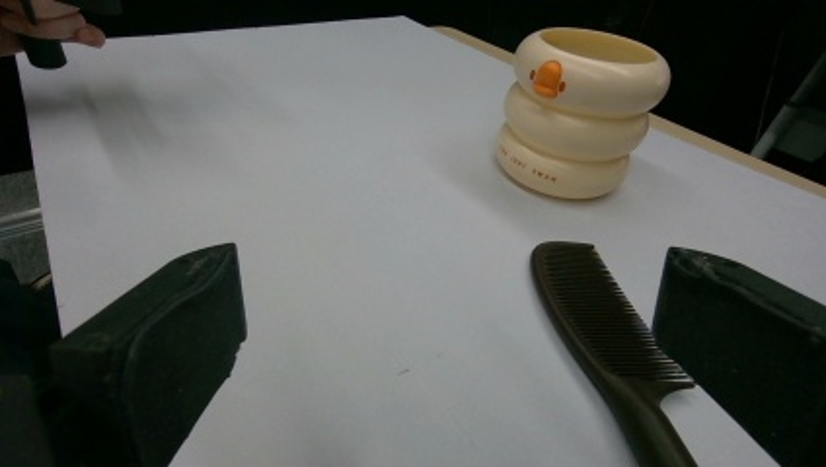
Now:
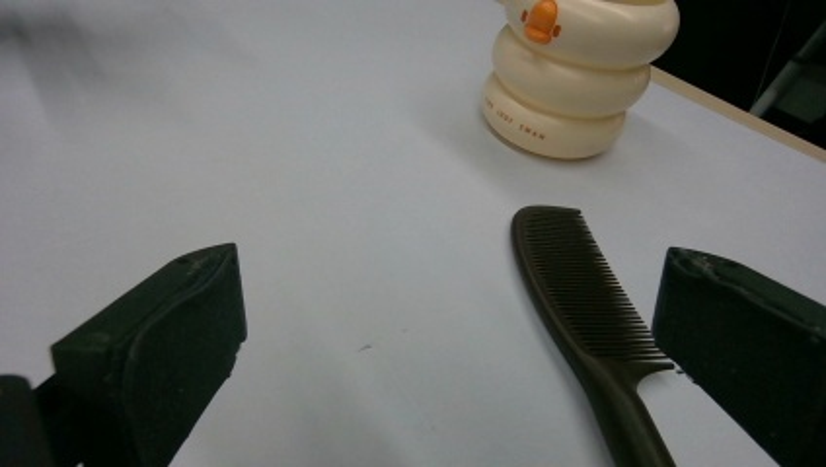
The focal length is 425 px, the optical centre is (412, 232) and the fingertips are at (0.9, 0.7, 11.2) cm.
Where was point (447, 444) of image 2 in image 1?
[485, 459]
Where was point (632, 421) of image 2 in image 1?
[657, 433]
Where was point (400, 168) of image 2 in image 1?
[424, 210]
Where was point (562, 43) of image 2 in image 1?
[566, 97]
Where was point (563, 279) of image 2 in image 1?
[583, 306]
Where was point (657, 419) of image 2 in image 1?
[680, 431]
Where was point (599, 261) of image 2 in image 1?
[615, 290]
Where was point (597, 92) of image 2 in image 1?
[601, 138]
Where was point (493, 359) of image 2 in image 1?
[523, 380]
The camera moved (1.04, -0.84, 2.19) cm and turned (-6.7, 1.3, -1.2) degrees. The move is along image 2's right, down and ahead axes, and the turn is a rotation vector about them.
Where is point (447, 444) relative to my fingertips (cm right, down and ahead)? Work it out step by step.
In image 1: (485, 459)
Lens distortion: small
With the camera's turn undone = (485, 459) rotated by (6.7, -1.3, 1.2) degrees = (468, 399)
Parallax in y = 399 - 444 = -45 px
Pixels from centre = 399 - 232 = 167 px
Depth = (focal length * move down - pixels from centre * move ahead) / parallax = (425 * (-0.84) - 167 * 2.19) / (-45) = (-357 - 365.73) / (-45) = -722.73 / (-45) = 16.1 cm
Right of the camera = (x - centre x) * depth / focal length = (447 - 412) * 16.1 / 425 = 1.3 cm
Down from the camera = (y - centre y) * depth / focal length = (444 - 232) * 16.1 / 425 = 8.0 cm
Offset = (right, down, depth) - fingertips = (1.3, 8.0, 16.1) - (0.9, 0.7, 11.2) = (0.4, 7.3, 4.9) cm
If I closed now, would that point be between the fingertips? no
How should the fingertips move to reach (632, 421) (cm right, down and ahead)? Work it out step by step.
In image 1: (657, 433)
Lens distortion: small
With the camera's turn undone = (657, 433) rotated by (6.7, -1.3, 1.2) degrees = (630, 378)
Parallax in y = 378 - 421 = -43 px
Pixels from centre = 378 - 232 = 146 px
Depth = (focal length * move down - pixels from centre * move ahead) / parallax = (425 * (-0.84) - 146 * 2.19) / (-43) = (-357 - 319.74) / (-43) = -676.74 / (-43) = 15.7 cm
Right of the camera = (x - centre x) * depth / focal length = (632 - 412) * 15.7 / 425 = 8.1 cm
Down from the camera = (y - centre y) * depth / focal length = (421 - 232) * 15.7 / 425 = 7.0 cm
Offset = (right, down, depth) - fingertips = (8.1, 7.0, 15.7) - (0.9, 0.7, 11.2) = (7.2, 6.3, 4.5) cm
If I closed now, would that point be between the fingertips? no
